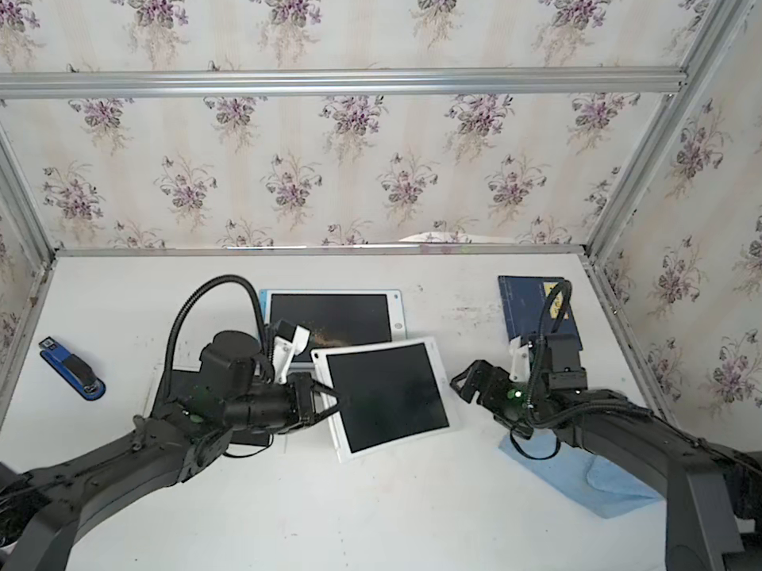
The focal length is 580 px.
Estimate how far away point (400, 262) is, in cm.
127.3
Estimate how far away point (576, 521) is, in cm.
90.3
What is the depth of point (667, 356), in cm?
107.1
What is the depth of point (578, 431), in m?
0.662
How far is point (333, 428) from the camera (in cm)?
78.3
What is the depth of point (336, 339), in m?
1.088
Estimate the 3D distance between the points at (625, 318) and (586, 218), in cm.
22.5
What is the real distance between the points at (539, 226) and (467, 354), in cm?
36.9
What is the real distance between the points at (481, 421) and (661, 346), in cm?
40.0
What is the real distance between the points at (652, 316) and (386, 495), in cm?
63.9
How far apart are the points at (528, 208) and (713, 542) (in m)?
0.874
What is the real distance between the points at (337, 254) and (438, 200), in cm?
23.9
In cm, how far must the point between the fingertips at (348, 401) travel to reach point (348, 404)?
0.8
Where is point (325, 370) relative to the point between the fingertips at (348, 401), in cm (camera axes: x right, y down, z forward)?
-3.3, -4.2, 0.6
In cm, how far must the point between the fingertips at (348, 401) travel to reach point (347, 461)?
8.1
